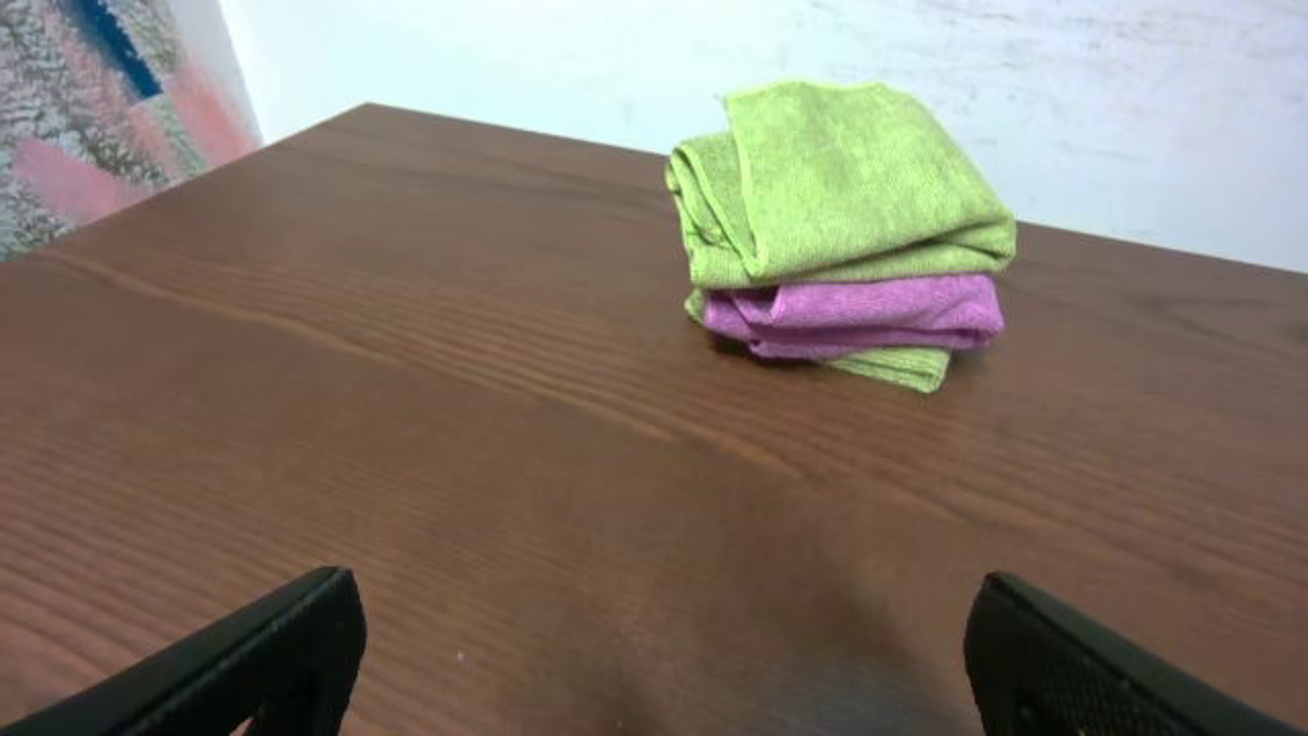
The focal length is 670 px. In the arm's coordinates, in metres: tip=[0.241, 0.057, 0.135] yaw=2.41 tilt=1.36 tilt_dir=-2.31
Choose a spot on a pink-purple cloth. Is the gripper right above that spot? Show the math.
Pink-purple cloth: pixel (802, 319)
Where the gripper would land: below the image
Offset right in the image: about 0.075 m
Offset up in the image: about 0.215 m
Image right, in the arm's axes = (cos(yaw), sin(yaw)) = (cos(2.41), sin(2.41)) = (-0.744, 0.668)
Image up, in the arm's axes = (-sin(yaw), cos(yaw)) = (-0.668, -0.744)
Move = offset right * image right + offset up * image up = 0.075 * (-0.744, 0.668) + 0.215 * (-0.668, -0.744) = (-0.199, -0.110) m
New position = tip + move = (0.241, 0.057) + (-0.199, -0.110) = (0.042, -0.053) m
Length of the move = sqrt((-0.199)^2 + (-0.110)^2) = 0.227 m
Lined up (within 0.02 m)? 0.227 >= 0.02, so no
